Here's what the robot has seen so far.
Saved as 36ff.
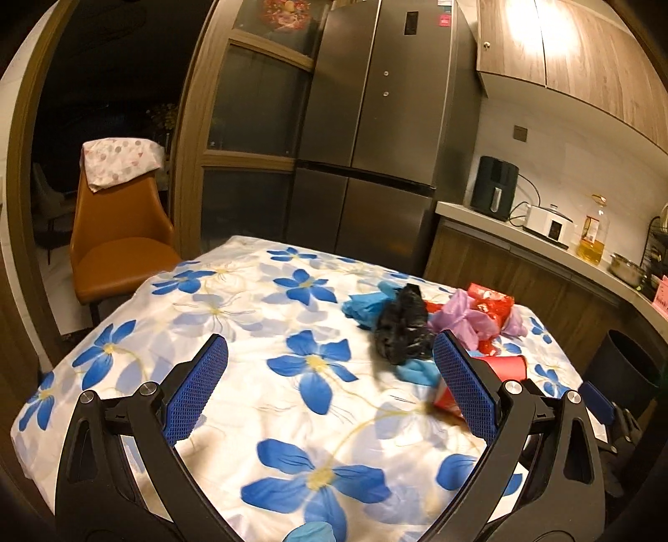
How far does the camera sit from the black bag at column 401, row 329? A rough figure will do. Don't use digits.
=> two hundred forty-three millimetres
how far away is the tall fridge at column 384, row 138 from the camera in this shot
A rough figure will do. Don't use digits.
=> eight hundred eighty-two millimetres
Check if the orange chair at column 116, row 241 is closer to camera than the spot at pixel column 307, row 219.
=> yes
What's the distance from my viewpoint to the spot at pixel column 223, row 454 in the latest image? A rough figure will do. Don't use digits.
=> one hundred twenty-six millimetres
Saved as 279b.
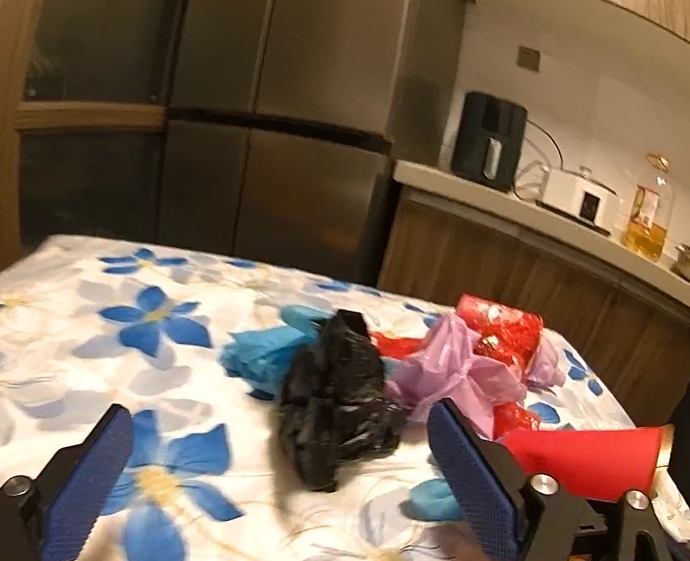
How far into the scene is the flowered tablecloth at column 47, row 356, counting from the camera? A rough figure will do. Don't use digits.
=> one hundred ninety-five millimetres
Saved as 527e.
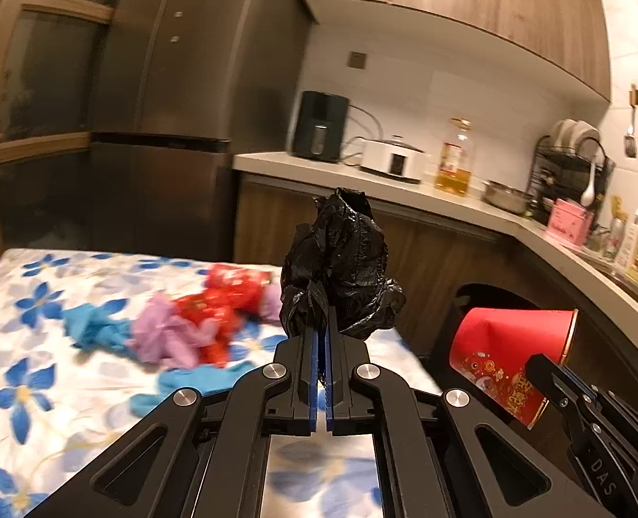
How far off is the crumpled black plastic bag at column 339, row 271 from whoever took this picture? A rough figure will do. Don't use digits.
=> one hundred twenty-seven millimetres
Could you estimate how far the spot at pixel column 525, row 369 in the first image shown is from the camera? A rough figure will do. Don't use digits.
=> one hundred seventy-four millimetres
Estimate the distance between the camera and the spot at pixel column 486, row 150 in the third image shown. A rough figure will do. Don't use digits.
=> one thousand one hundred ninety-nine millimetres
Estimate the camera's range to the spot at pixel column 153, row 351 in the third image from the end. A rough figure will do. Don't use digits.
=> one hundred eighty-eight millimetres
